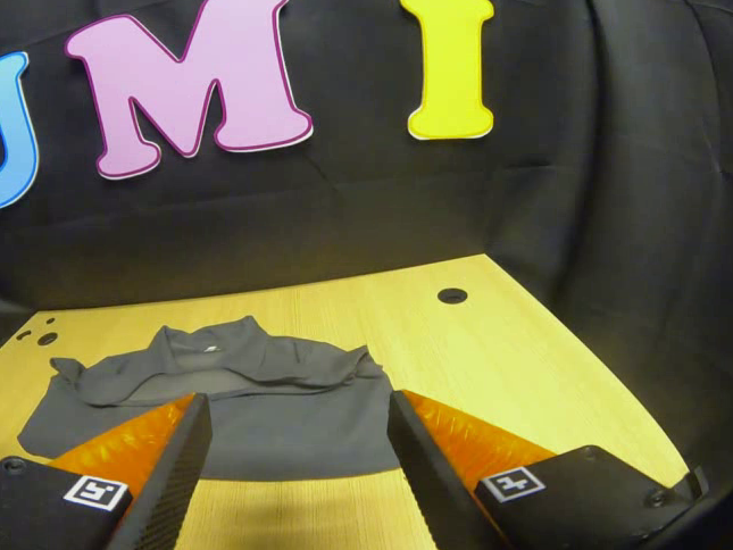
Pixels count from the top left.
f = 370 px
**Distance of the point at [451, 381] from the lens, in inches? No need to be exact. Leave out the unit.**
18

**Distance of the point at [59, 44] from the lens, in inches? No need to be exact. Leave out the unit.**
12

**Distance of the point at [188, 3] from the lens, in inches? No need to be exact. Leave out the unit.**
13

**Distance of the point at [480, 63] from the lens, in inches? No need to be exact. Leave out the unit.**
19

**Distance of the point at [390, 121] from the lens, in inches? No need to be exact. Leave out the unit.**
21

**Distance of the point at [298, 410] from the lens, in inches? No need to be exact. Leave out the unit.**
16

